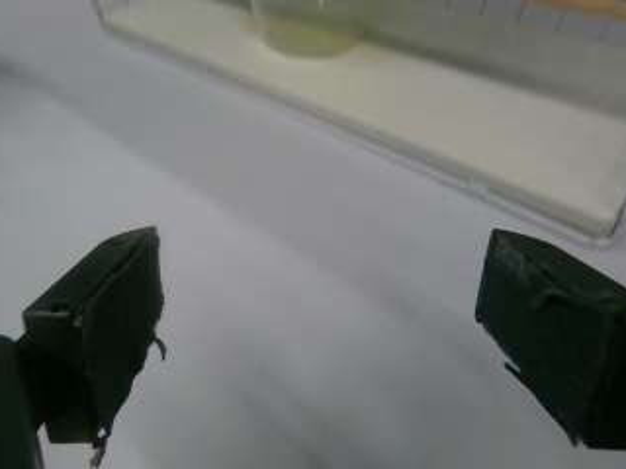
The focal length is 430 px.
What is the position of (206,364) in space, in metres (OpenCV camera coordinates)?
(-0.042, 0.051, 0.163)

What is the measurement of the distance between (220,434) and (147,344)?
77mm

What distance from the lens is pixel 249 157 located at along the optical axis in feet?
0.799

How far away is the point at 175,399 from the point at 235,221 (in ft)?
0.295

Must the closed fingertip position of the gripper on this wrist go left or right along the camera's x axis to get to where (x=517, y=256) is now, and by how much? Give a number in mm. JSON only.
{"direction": "right", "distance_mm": 41}

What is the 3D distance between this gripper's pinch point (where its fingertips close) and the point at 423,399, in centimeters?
7.6

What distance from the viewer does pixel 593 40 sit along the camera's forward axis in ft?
0.932

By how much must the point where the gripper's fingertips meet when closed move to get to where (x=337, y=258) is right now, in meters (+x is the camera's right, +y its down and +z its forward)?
(0.012, 0.003, 0.083)

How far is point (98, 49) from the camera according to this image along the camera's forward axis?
33.9 cm

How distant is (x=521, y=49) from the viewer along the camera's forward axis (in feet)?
0.919

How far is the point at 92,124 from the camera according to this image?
27.0 cm

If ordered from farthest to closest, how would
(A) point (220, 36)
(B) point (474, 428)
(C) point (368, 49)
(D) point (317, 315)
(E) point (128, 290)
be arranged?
(A) point (220, 36)
(C) point (368, 49)
(D) point (317, 315)
(B) point (474, 428)
(E) point (128, 290)

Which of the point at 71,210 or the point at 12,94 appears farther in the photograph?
the point at 12,94

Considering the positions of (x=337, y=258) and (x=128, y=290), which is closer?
(x=128, y=290)

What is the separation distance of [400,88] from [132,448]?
229 millimetres

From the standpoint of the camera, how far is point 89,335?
2.47 inches

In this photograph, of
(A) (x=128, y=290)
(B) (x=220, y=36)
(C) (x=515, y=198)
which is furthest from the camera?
(B) (x=220, y=36)

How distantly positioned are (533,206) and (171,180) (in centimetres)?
18.3

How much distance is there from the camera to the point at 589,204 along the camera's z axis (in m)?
0.195

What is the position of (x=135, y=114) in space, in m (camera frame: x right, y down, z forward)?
(-0.119, -0.081, 0.276)

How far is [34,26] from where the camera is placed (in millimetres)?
375

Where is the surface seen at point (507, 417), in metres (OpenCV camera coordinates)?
(0.066, 0.063, 0.150)

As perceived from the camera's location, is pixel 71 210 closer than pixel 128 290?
No

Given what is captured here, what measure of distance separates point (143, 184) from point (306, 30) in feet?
0.474

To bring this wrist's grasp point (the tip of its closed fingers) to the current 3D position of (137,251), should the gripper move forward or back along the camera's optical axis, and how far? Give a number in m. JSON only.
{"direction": "back", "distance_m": 0.031}

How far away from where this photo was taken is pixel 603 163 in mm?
211

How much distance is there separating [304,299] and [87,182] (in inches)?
5.79
